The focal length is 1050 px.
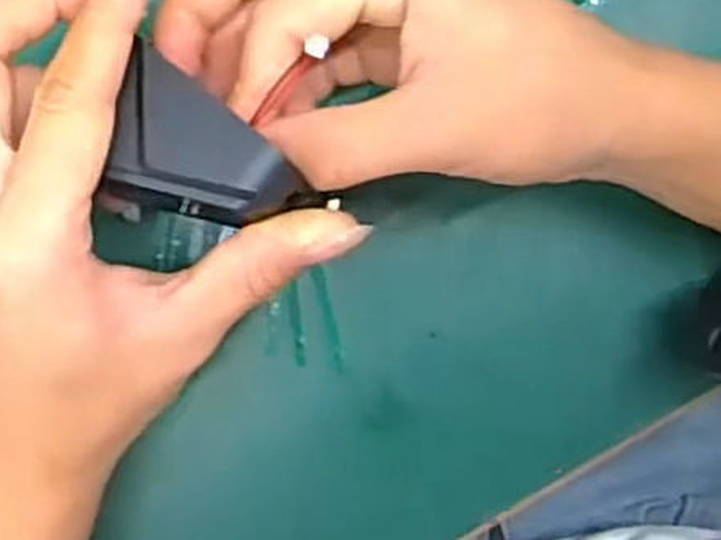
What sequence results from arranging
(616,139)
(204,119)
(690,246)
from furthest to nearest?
(690,246)
(616,139)
(204,119)

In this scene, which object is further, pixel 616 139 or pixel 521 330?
pixel 521 330

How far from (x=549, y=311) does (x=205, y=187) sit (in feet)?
0.540

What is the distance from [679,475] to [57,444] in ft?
1.158

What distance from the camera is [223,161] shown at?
0.265 meters

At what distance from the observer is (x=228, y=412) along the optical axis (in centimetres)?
38.5

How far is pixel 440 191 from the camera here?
0.375 meters

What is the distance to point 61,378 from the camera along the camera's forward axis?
281 mm

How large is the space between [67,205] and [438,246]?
15.5 centimetres

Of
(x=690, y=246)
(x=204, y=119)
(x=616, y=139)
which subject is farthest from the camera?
(x=690, y=246)

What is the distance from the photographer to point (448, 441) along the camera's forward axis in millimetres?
399

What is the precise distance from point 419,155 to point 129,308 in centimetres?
8.7

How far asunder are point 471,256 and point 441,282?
1.4 cm

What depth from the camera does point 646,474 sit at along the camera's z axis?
0.529 m

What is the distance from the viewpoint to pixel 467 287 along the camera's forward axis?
385 millimetres

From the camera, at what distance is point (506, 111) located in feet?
0.900

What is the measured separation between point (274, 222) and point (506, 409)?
0.162 m

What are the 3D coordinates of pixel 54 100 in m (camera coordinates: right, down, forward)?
(-0.076, -0.042, 0.263)

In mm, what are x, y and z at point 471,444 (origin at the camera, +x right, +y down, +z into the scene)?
(42, 67, 401)

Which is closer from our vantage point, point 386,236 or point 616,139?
point 616,139

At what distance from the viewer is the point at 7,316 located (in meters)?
0.267

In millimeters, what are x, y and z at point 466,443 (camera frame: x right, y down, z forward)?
(40, 66, 401)

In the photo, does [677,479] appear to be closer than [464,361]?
No
